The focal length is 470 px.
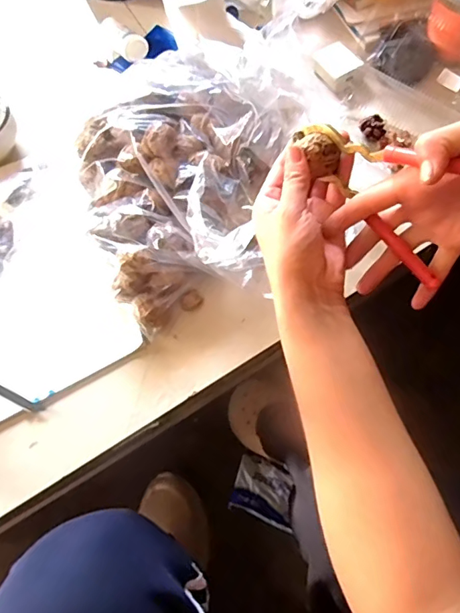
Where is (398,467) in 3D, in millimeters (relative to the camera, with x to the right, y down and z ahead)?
(110, 100, 312)

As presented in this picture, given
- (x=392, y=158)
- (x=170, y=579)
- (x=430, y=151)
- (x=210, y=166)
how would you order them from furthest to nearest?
1. (x=210, y=166)
2. (x=170, y=579)
3. (x=392, y=158)
4. (x=430, y=151)

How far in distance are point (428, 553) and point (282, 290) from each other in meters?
0.181

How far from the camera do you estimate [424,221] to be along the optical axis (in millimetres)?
336

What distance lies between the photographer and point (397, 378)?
919 millimetres

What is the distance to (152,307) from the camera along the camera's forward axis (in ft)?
1.554

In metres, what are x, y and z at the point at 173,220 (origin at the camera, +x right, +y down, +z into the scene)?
(-0.055, -0.089, 0.473)

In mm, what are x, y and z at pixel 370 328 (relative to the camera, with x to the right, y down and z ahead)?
(282, 40, 924)

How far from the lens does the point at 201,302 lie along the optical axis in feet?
1.657

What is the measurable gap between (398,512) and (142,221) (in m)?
0.322

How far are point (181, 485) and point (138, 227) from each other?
51.4 centimetres

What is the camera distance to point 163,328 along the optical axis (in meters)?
0.496

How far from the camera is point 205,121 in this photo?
0.489m

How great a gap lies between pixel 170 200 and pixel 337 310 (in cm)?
21.6

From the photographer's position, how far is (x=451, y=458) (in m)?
0.884

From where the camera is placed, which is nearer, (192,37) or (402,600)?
(402,600)

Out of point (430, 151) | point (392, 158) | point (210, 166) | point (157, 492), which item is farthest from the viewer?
point (157, 492)

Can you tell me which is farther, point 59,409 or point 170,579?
point 59,409

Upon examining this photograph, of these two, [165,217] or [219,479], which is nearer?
[165,217]

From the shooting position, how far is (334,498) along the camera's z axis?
323 mm

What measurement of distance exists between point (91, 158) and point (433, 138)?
1.225 ft

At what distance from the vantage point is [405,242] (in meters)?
0.357

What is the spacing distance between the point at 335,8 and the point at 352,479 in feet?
1.990
